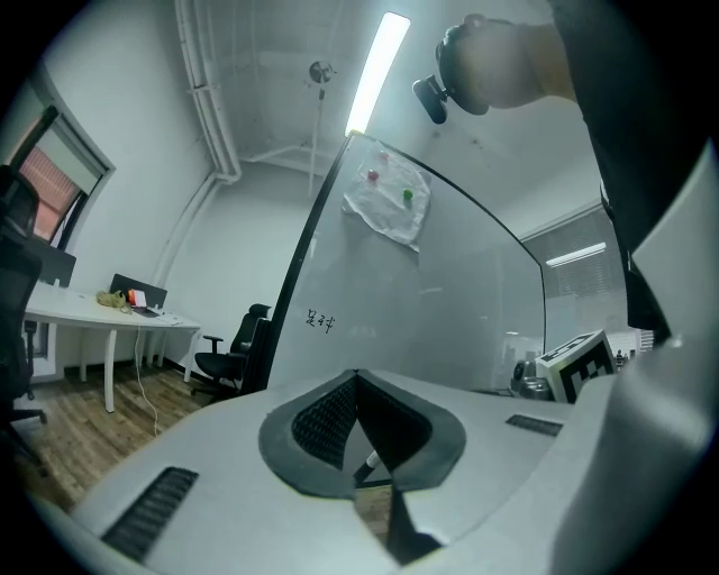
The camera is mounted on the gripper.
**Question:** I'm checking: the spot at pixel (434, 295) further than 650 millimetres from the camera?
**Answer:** Nope

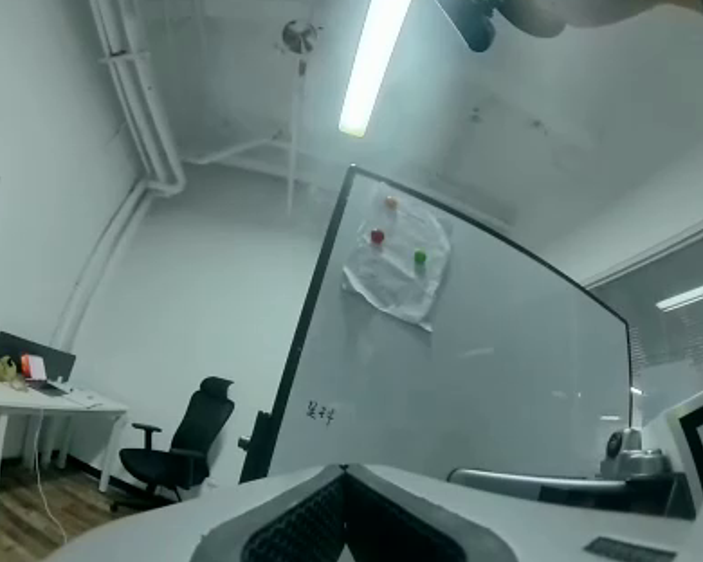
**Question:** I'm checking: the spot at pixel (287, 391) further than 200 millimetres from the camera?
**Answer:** Yep

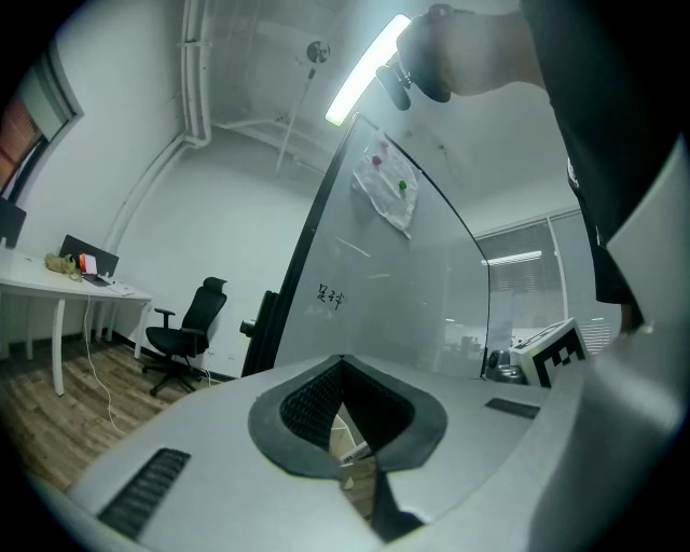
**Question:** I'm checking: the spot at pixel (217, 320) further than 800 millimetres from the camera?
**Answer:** Yep

